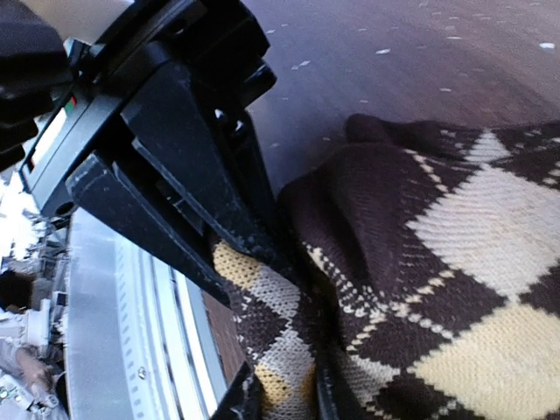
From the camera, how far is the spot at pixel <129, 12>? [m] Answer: approx. 0.066 metres
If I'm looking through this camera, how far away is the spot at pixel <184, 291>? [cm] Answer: approx. 17.5 centimetres
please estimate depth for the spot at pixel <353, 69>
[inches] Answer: approx. 5.1 inches
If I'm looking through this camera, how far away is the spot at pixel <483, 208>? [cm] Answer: approx. 6.7 centimetres
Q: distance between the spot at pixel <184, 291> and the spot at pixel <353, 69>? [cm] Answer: approx. 16.0 centimetres
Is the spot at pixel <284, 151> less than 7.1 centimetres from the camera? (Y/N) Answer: N
